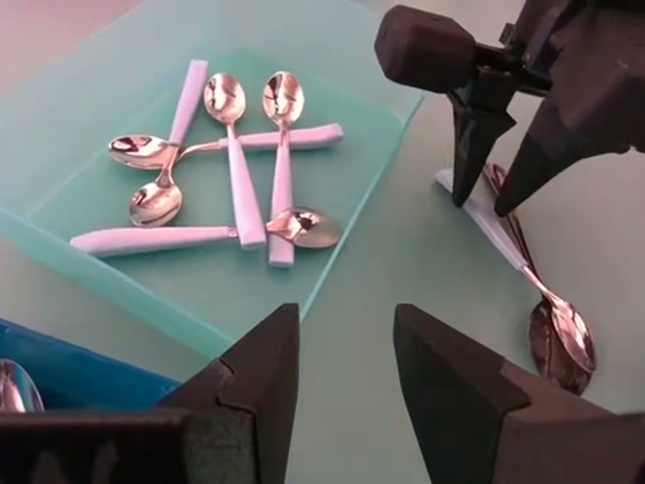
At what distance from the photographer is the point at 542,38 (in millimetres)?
210

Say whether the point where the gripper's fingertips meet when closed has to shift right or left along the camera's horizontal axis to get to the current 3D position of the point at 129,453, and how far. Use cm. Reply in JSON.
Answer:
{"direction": "left", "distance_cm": 2.3}

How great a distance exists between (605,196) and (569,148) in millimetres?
123

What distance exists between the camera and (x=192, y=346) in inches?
8.70

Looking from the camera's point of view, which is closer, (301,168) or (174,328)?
(174,328)

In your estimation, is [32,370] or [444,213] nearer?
[32,370]

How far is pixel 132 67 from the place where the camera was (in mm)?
326

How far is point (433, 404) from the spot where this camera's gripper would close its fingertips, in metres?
0.033

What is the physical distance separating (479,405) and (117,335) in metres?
0.202

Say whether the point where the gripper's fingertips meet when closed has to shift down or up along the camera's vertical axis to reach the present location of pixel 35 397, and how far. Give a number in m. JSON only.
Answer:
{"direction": "down", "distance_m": 0.047}

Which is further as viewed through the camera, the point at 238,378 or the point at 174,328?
the point at 174,328

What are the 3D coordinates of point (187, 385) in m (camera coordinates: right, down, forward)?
(-0.020, 0.022, 0.065)

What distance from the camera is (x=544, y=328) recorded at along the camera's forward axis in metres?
0.254

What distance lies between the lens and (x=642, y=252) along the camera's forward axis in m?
0.311

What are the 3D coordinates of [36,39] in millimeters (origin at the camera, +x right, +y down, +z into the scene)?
(-222, -157, 329)

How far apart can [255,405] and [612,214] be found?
34.9 cm

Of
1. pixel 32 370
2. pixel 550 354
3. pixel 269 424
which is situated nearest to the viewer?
pixel 269 424

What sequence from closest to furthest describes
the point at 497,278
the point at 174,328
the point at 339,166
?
1. the point at 174,328
2. the point at 497,278
3. the point at 339,166

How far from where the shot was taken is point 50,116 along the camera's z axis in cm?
28.8

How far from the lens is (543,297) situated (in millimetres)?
265

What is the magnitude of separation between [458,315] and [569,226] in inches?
4.76

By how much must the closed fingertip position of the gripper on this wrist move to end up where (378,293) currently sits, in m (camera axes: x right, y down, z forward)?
(0.026, 0.010, 0.148)

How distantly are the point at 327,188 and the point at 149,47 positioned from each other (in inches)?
7.52

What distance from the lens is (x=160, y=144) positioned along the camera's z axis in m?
0.279

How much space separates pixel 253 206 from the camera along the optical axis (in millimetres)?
263

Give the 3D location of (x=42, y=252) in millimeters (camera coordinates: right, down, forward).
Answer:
(-148, 5, 224)

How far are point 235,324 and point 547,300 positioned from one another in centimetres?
18.4
